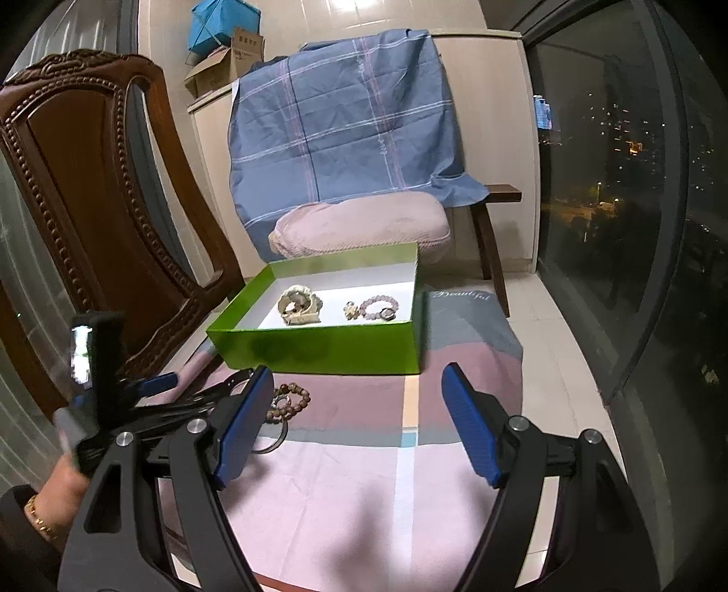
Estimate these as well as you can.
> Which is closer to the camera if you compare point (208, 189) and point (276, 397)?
point (276, 397)
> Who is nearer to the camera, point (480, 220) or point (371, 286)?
point (371, 286)
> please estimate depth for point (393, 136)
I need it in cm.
94.2 cm
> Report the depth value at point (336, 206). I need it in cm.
74.1 cm
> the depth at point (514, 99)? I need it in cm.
76.7 cm
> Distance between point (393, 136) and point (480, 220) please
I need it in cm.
45.8 cm
